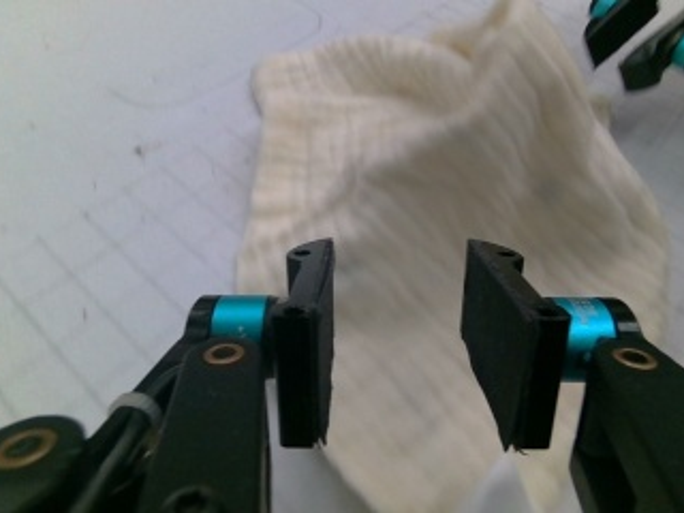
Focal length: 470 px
Along the camera's viewing axis, the surface at column 633, row 99 is 278 millimeters out.
Of the surface at column 387, row 460 and the surface at column 661, row 69, the one with the larger depth is the surface at column 661, row 69.
Of the surface at column 308, row 167 and the surface at column 375, row 458, the one in front from the camera's view is the surface at column 375, row 458.
Measured point to point, the surface at column 633, row 99 and the surface at column 387, row 460 are 264 millimeters apart.
Taking depth into account, the surface at column 661, row 69 and the surface at column 539, row 471 are 193 millimeters apart.
Comparing how far the surface at column 349, row 24 and the surface at column 539, row 471 are from the camera, the nearer is the surface at column 539, row 471.
Measured point to point, the surface at column 349, row 24 and the surface at column 308, row 167 are 147 millimeters apart.
